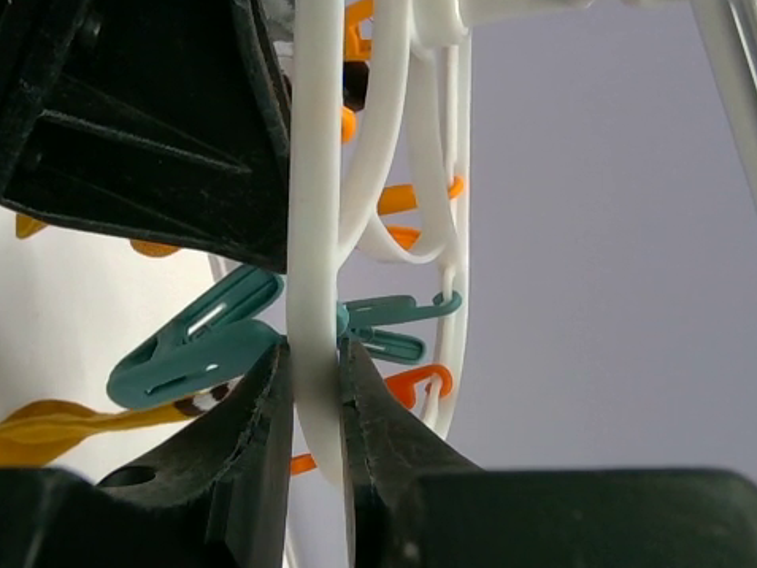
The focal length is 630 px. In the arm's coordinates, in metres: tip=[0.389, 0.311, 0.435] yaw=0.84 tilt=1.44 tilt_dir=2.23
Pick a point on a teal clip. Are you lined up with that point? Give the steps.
Teal clip: pixel (186, 356)
Spot straight below the gripper: (317, 353)
Offset right in the picture ≈ -0.008 m
Offset up in the picture ≈ 0.005 m
Picture right, in the arm's axes = (cos(yaw), sin(yaw)) = (cos(0.84), sin(0.84)) = (0.667, 0.745)
Picture up, in the arm's axes = (-sin(yaw), cos(yaw)) = (-0.745, 0.667)
Move = offset right * picture right + offset up * picture up = -0.008 * (0.667, 0.745) + 0.005 * (-0.745, 0.667) = (-0.009, -0.003) m
Goal = tip + move = (0.389, 0.311) + (-0.009, -0.003) = (0.380, 0.308) m
Distance to move = sqrt((-0.009)^2 + (-0.003)^2) = 0.009 m
Lined up (within 0.02 m)? 0.009 < 0.02, so yes
